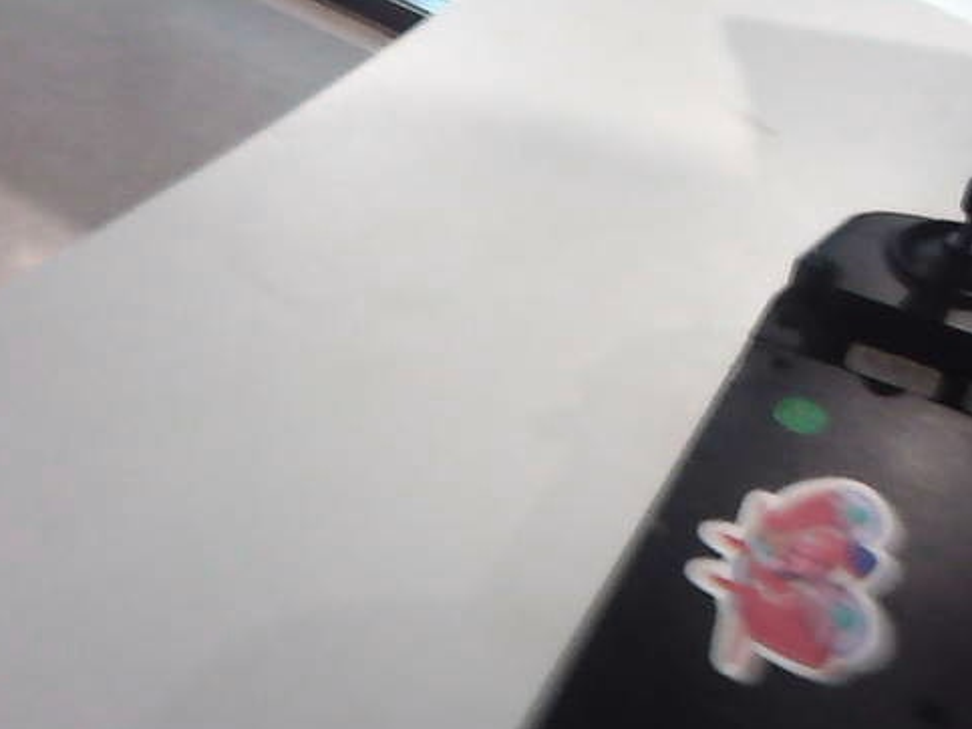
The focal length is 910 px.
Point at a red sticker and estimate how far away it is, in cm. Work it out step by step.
Position in the image: (797, 576)
Edge pixels: (687, 576), (896, 581)
Apparent size = sqrt((896 - 687)^2 + (581 - 576)^2) = 209 px
Actual size: about 3.8 cm
Depth = focal length * actual size / apparent size = 910 * 3.8 / 209 = 16.5 cm
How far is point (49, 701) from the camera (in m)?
0.148
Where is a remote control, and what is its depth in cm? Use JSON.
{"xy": [860, 671], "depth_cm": 14.9}
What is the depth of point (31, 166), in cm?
121.7
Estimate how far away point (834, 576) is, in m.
0.161
